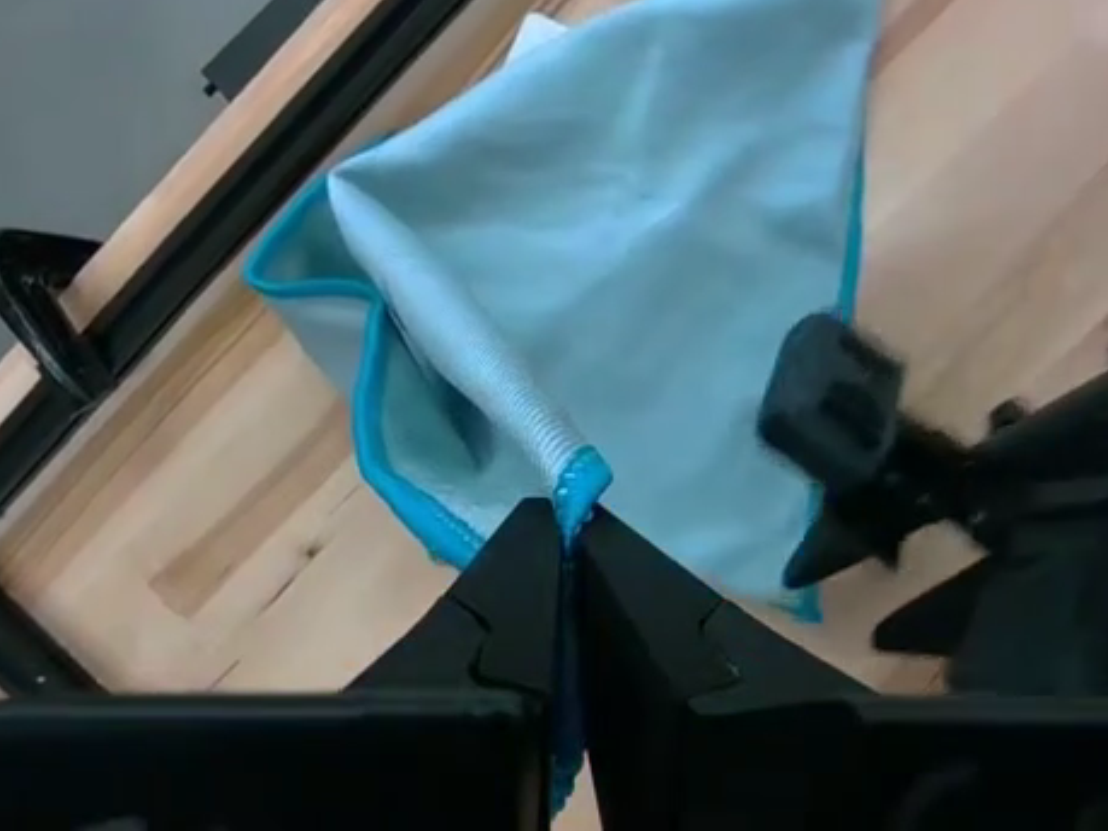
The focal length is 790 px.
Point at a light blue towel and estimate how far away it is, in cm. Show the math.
Location: (539, 276)
Opposite edges: (282, 218), (850, 284)
Span in the image = √((850 − 282)² + (284 − 218)²) = 572 px
Physical span ≈ 23.2 cm
Distance = focal length × physical span / span in the image = 790 × 23.2 / 572 = 32.0 cm
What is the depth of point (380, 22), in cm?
31.0
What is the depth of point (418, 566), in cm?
33.8
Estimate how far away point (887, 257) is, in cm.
31.5
